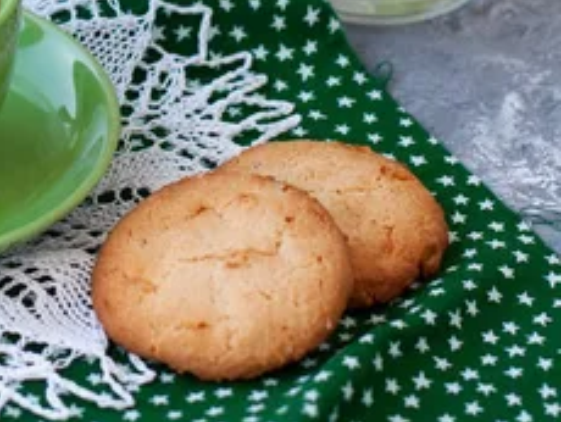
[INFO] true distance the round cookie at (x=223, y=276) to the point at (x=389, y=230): 54 mm
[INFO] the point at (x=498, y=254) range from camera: 899 mm
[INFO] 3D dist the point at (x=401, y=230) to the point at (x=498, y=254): 32 mm
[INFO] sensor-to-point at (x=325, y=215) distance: 865 mm
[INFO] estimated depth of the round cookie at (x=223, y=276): 852 mm
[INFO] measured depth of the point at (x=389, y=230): 884 mm
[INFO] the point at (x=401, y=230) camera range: 884 mm
